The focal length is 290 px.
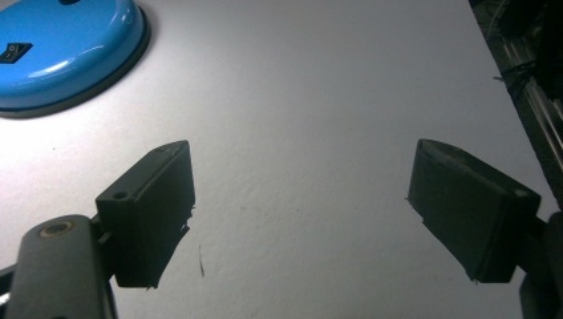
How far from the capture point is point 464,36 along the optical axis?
197mm

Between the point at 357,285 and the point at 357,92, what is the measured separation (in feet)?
0.369

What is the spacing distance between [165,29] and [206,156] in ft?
0.475

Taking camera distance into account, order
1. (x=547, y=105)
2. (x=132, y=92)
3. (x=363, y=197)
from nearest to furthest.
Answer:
(x=363, y=197), (x=132, y=92), (x=547, y=105)

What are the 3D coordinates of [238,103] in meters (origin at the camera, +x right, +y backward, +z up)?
(-0.027, -0.186, 0.036)

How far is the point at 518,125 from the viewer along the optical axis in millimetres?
153

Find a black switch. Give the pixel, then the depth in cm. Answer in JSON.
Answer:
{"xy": [15, 51], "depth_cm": 20.1}

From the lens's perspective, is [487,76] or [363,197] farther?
[487,76]

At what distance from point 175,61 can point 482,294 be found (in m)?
0.228

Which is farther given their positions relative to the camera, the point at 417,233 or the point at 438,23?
the point at 438,23

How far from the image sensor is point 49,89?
0.192 m

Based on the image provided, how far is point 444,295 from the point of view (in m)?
0.114

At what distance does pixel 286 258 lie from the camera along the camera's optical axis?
12.9 cm

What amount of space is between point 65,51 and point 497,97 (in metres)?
0.280

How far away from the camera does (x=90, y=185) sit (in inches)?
6.41

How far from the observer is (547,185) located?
0.437 feet

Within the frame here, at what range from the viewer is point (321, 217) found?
13.7 cm

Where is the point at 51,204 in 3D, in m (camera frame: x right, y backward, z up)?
(-0.128, -0.159, -0.025)
